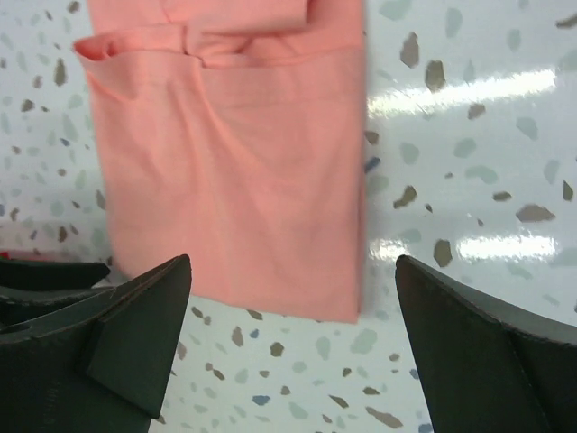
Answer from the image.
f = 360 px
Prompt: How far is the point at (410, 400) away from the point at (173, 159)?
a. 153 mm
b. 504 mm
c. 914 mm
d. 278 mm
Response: d

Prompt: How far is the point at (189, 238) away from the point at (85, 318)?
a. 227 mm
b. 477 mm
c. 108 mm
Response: a

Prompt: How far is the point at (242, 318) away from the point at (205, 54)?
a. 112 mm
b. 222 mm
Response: b

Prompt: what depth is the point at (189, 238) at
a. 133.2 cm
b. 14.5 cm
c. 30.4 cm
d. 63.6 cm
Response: c

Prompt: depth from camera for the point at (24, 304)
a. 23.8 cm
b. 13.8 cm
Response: a

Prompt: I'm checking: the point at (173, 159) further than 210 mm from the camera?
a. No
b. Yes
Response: b

